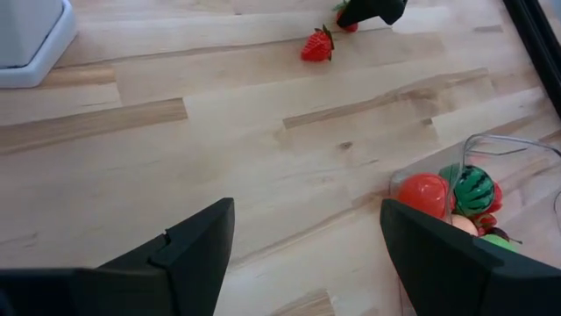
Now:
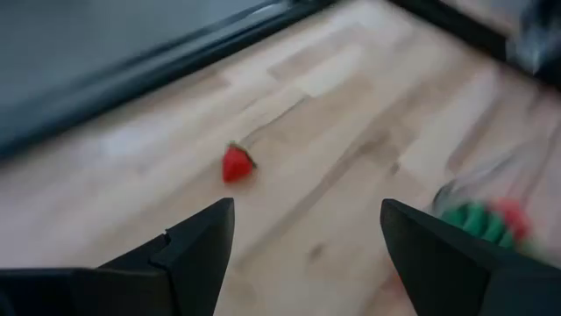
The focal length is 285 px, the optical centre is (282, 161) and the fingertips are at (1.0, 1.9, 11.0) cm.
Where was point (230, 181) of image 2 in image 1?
[305, 60]
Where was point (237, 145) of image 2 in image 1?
[327, 31]
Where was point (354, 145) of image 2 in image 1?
[408, 87]
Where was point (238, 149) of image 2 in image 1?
[327, 36]
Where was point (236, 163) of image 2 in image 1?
[320, 46]
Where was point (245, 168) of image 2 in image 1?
[323, 55]
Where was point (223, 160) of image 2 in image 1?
[310, 38]
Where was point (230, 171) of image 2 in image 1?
[310, 51]
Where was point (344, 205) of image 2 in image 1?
[378, 127]
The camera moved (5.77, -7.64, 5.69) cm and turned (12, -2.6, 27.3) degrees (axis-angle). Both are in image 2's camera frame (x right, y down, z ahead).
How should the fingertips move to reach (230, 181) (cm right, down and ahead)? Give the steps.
Same point in image 1: (305, 60)
Lens distortion: small
With the camera's turn undone = (305, 60) rotated by (-12, 2.6, -27.3) degrees = (283, 119)
Disparity in y = 119 - 181 = -62 px
Pixels from centre = 119 - 161 = -42 px
Depth = (focal length * move down - pixels from centre * move ahead) / disparity = (285 * (-7.64) - (-42) * 5.69) / (-62) = (-2177.4 - (-238.98)) / (-62) = -1938.42 / (-62) = 31.3 cm
Right of the camera = (x - centre x) * depth / focal length = (230 - 282) * 31.3 / 285 = -5.7 cm
Down from the camera = (y - centre y) * depth / focal length = (181 - 161) * 31.3 / 285 = 2.2 cm
Offset = (right, down, depth) - fingertips = (-5.7, 2.2, 31.3) - (1.0, 1.9, 11.0) = (-6.7, 0.3, 20.3) cm
Between the fingers? no
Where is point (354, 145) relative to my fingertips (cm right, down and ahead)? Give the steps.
Same point in image 1: (408, 87)
Lens distortion: small
With the camera's turn undone = (408, 87) rotated by (-12, 2.6, -27.3) degrees = (383, 95)
Disparity in y = 95 - 145 = -50 px
Pixels from centre = 95 - 161 = -66 px
Depth = (focal length * move down - pixels from centre * move ahead) / disparity = (285 * (-7.64) - (-66) * 5.69) / (-50) = (-2177.4 - (-375.54)) / (-50) = -1801.86 / (-50) = 36.0 cm
Right of the camera = (x - centre x) * depth / focal length = (354 - 282) * 36.0 / 285 = 9.1 cm
Down from the camera = (y - centre y) * depth / focal length = (145 - 161) * 36.0 / 285 = -2.0 cm
Offset = (right, down, depth) - fingertips = (9.1, -2.0, 36.0) - (1.0, 1.9, 11.0) = (8.1, -3.9, 25.0) cm
Between the fingers? no
